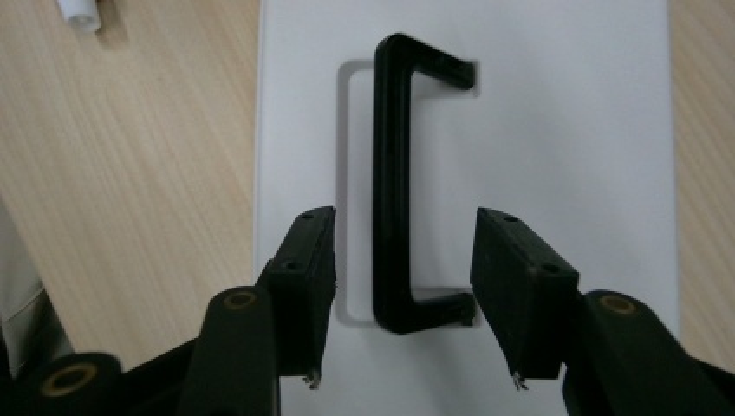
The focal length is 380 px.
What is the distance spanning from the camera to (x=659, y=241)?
6.73 inches

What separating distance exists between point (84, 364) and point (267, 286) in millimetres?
30

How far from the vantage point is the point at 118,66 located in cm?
18.5

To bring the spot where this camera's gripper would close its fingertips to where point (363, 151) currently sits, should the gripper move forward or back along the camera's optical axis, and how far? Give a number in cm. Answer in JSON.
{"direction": "forward", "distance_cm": 4.6}

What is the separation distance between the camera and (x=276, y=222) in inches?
6.21

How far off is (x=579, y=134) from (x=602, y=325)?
0.131 metres

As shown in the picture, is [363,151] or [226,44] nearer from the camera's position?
[363,151]

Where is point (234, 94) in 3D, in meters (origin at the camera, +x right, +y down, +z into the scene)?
(-0.065, -0.055, 0.184)

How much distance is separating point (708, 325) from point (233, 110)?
251 mm

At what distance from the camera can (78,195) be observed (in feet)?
0.596

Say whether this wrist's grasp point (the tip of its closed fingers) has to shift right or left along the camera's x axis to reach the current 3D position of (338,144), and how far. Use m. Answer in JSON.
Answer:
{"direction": "left", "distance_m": 0.021}

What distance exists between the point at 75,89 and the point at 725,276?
32.9cm

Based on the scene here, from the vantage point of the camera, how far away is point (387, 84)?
0.134 meters

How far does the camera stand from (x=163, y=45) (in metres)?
0.185

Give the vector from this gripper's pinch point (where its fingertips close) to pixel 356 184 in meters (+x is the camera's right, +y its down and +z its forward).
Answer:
(-0.013, -0.016, 0.046)

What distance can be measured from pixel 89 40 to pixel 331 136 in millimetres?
136

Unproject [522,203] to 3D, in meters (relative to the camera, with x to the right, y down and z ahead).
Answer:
(0.068, -0.002, 0.165)

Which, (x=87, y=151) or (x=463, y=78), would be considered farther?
(x=87, y=151)

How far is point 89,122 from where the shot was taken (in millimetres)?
183

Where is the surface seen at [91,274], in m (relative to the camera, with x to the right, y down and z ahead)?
(-0.133, 0.032, 0.180)

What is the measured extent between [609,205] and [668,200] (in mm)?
28

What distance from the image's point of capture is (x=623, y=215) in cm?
17.0

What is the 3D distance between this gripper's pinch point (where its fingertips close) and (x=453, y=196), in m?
0.057

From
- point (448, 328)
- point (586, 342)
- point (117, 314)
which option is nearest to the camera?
point (586, 342)

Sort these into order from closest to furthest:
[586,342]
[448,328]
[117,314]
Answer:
[586,342], [448,328], [117,314]

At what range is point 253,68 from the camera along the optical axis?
0.185 meters

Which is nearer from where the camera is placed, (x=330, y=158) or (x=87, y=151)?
(x=330, y=158)
